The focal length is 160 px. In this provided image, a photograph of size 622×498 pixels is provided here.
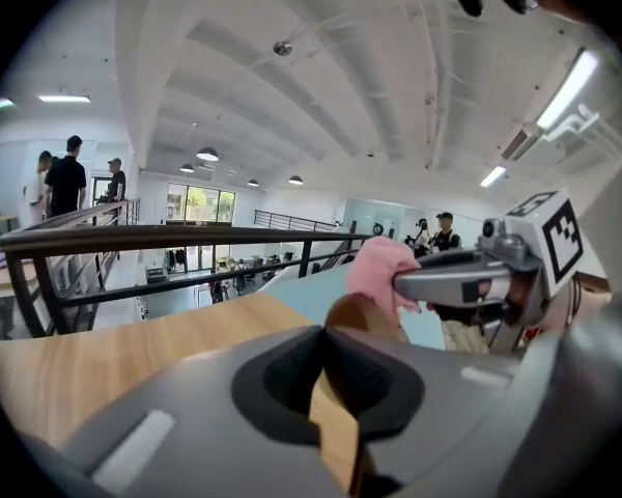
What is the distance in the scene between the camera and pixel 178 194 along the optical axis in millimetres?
5705

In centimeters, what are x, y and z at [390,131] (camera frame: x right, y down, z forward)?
(208.3, -316.6, 330.3)

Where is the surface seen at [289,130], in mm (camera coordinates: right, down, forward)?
(-745, -3943, 4465)

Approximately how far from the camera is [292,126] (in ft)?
13.584

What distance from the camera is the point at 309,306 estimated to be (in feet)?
2.252

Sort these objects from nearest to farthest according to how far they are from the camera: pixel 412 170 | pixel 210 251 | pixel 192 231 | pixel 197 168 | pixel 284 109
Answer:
pixel 192 231, pixel 284 109, pixel 412 170, pixel 197 168, pixel 210 251

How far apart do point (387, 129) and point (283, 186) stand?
16.825 ft

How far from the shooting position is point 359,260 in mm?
166

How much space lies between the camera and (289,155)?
6.092 m

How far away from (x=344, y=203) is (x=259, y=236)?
5.565 metres

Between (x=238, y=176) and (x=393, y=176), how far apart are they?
6.653 m

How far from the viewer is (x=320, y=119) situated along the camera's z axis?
3.584m

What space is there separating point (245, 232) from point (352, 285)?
0.719 metres

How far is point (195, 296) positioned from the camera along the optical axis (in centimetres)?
493.3

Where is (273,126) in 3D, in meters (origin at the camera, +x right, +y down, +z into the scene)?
(-1.213, -3.805, 4.078)

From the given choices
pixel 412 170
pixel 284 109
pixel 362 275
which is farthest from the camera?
pixel 412 170

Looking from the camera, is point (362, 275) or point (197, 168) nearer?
point (362, 275)

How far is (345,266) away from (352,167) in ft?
17.638

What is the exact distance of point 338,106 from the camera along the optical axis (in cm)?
299.0

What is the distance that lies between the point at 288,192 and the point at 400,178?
4.798 meters

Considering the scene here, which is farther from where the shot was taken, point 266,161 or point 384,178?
point 266,161

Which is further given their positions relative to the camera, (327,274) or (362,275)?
(327,274)

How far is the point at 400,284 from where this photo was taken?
136 millimetres
